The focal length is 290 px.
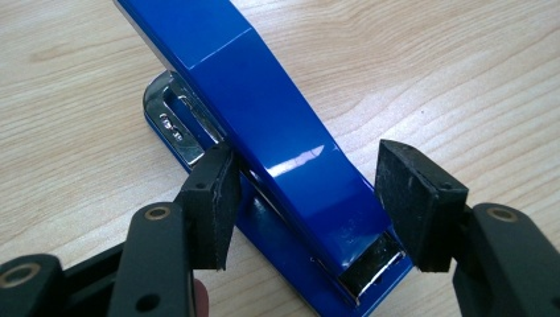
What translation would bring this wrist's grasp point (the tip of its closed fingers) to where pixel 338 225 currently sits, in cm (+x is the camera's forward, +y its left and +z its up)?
(-2.9, -0.7, -1.7)

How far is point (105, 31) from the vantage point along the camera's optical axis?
15.8cm

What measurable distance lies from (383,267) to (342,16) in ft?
0.434

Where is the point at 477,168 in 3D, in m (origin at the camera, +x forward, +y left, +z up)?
(0.129, -0.089, -0.004)

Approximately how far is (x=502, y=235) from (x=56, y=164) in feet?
0.550

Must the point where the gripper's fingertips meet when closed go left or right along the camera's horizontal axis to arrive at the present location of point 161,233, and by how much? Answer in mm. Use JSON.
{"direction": "left", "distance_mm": 34}

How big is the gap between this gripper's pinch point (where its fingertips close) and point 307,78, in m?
0.055

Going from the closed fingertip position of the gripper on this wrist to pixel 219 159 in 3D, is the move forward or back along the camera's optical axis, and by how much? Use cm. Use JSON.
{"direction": "back", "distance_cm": 2.9}

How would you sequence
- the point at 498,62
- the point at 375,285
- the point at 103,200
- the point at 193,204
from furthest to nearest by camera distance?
the point at 498,62, the point at 103,200, the point at 375,285, the point at 193,204

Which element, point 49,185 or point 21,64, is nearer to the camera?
point 49,185

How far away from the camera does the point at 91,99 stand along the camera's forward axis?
0.144 m

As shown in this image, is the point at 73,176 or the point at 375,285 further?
the point at 73,176

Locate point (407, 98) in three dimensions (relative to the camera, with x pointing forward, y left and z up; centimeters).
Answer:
(14.1, -6.3, 3.0)

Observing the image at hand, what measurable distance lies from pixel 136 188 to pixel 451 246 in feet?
0.398

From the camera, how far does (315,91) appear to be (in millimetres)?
143

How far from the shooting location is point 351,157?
0.430 feet

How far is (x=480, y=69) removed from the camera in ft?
0.480

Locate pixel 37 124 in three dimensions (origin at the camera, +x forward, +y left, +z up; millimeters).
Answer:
(139, 119, 17)

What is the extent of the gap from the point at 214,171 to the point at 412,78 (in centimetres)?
11.8

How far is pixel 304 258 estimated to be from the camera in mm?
98

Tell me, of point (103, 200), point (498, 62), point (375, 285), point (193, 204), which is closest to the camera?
point (193, 204)

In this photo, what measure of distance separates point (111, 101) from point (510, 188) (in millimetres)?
192

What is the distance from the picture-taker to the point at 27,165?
132mm

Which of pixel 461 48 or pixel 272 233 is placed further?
pixel 461 48

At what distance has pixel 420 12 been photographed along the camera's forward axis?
6.27 inches

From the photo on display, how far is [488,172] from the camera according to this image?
0.128 meters

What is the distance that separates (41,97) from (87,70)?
0.026 metres
